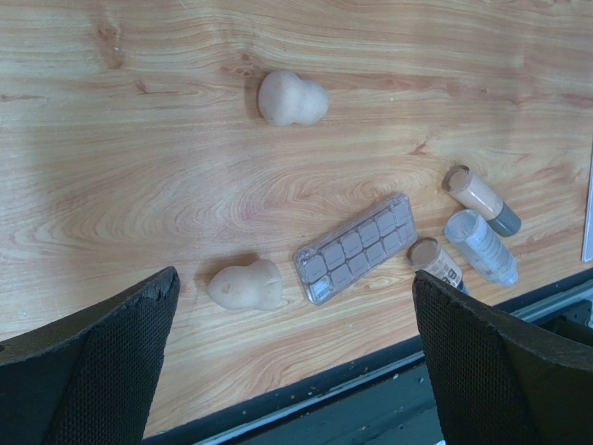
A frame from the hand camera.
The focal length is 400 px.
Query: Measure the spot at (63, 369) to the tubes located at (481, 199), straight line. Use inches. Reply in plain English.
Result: The vector from the spot at (63, 369) to the tubes located at (481, 199) has a length of 16.4 in.
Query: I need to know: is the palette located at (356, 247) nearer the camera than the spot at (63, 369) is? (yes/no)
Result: no
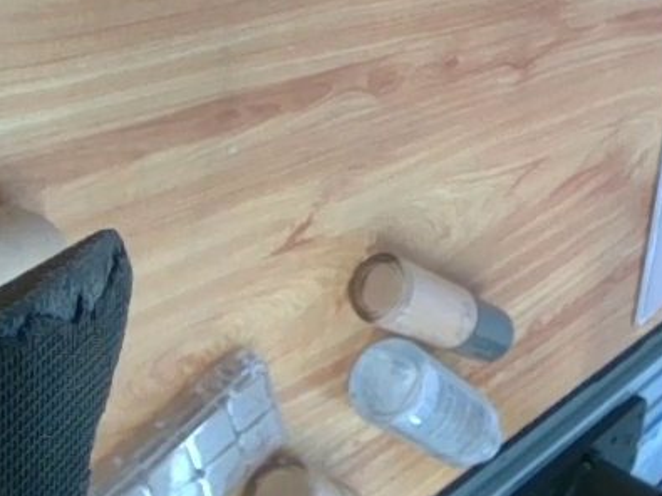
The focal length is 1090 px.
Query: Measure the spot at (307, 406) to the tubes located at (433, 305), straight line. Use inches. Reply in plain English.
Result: The vector from the spot at (307, 406) to the tubes located at (433, 305) has a length of 2.8 in.
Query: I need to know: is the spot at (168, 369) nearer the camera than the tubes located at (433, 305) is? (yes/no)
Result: yes
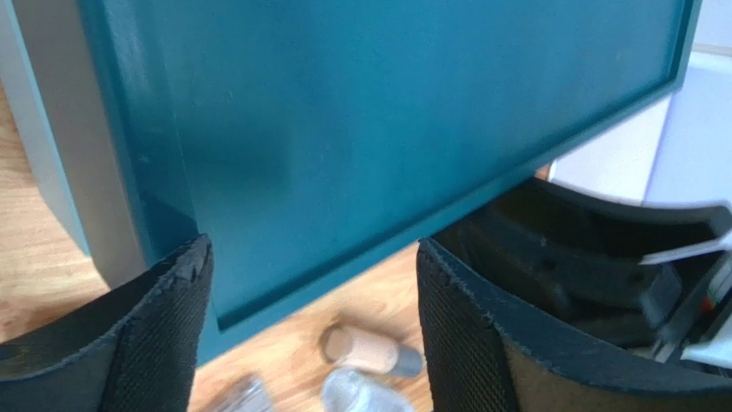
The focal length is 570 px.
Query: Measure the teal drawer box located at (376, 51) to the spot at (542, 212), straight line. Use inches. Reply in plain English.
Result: The vector from the teal drawer box located at (376, 51) to the spot at (542, 212) has a length of 4.8 in.
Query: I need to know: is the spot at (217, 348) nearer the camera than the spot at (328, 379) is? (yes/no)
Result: yes
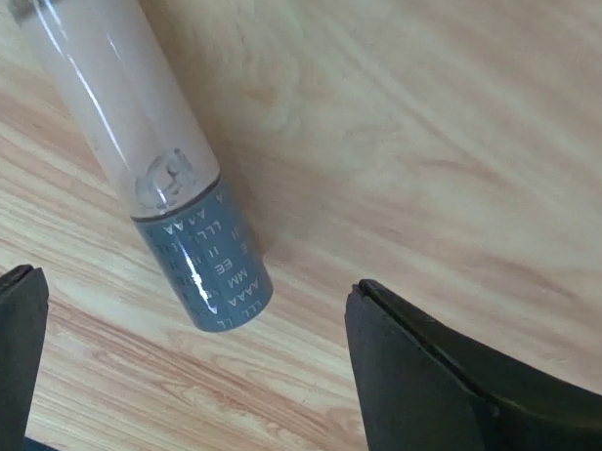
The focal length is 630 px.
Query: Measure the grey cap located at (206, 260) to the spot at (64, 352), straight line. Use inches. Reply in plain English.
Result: The vector from the grey cap located at (206, 260) to the spot at (64, 352) has a length of 3.3 in.
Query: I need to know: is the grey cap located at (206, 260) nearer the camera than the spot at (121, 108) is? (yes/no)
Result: no
